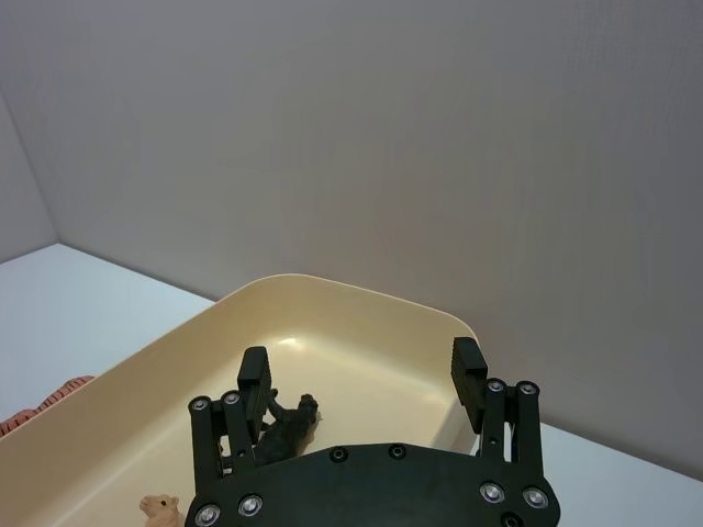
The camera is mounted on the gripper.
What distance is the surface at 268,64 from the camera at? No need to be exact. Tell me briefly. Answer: Roughly 36 cm from the viewpoint.
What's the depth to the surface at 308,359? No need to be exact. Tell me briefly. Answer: The depth is 45 cm.
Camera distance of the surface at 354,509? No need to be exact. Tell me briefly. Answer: 10 cm.
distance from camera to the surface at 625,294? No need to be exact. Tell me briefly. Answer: Roughly 29 cm.
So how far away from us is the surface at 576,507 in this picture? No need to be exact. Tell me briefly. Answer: Maybe 30 cm.
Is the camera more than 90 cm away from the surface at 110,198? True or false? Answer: false
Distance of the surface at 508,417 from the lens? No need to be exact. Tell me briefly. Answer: 15 cm.
